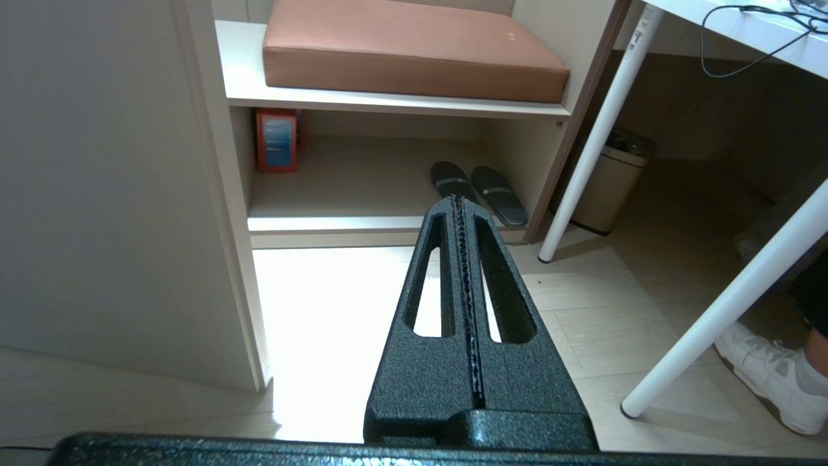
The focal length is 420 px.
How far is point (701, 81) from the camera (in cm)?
156.9
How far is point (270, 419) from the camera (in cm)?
80.6
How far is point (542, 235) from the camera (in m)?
1.288
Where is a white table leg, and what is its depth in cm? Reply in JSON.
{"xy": [803, 230], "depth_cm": 54.4}
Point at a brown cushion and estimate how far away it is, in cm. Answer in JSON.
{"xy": [372, 46], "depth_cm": 90.6}
